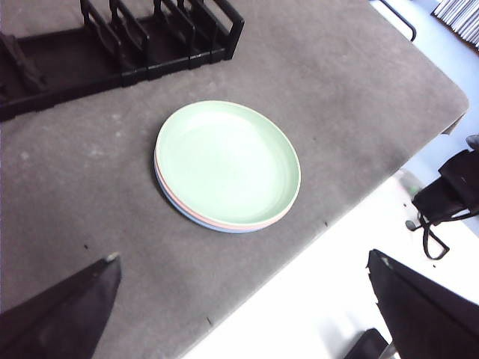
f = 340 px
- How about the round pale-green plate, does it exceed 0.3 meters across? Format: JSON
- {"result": false}
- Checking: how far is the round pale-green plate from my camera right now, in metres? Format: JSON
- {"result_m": 0.490}
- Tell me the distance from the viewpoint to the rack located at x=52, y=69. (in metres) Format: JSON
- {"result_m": 0.477}
